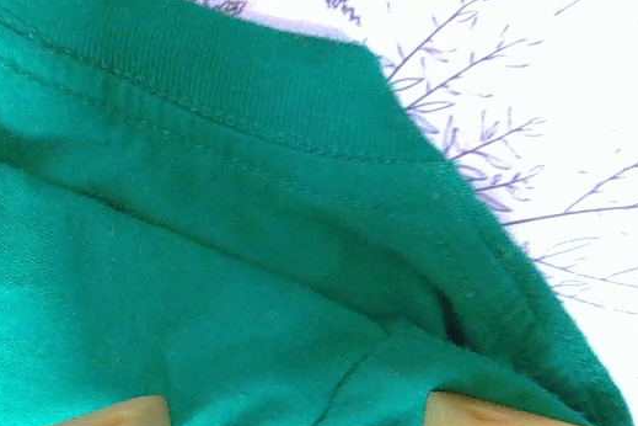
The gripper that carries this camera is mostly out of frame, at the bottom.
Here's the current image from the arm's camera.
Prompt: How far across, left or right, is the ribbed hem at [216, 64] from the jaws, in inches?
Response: Taken left-right from the claw, the ribbed hem at [216, 64] is located 0.6 inches left.

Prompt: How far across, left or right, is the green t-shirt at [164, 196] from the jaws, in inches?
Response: Taken left-right from the claw, the green t-shirt at [164, 196] is located 1.0 inches left.

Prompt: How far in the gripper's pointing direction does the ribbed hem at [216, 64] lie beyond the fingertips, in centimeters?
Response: Looking down the gripper's axis, the fingertips are behind the ribbed hem at [216, 64] by 2.2 centimeters.

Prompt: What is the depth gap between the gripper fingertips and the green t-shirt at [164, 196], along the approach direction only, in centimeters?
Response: Depth-wise, along the approach, the green t-shirt at [164, 196] lies in front of the fingers by 1.9 centimeters.

